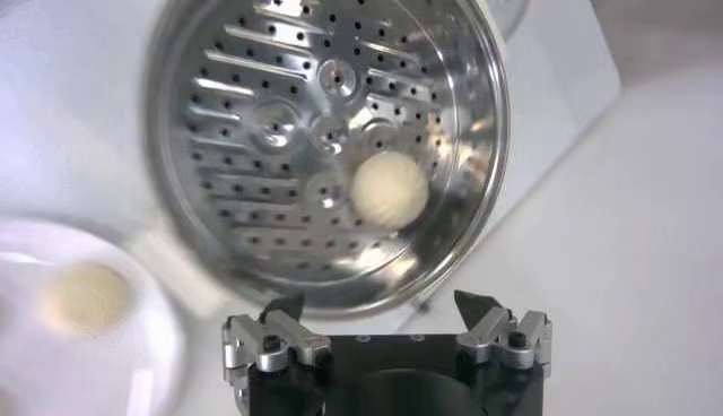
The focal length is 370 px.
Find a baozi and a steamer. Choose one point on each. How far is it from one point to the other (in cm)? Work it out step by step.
Baozi: at (390, 188), depth ≈ 32.5 cm
Steamer: at (205, 147), depth ≈ 30.8 cm
Gap in the image plane ≈ 15.8 cm
Depth gap = 32.5 − 30.8 = 1.7 cm
Total distance = √(gap in the image plane² + depth gap²) = √(15.8² + 1.7²) = 15.9 cm
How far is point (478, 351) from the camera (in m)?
0.149
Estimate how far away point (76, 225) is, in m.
0.407
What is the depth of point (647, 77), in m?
0.676
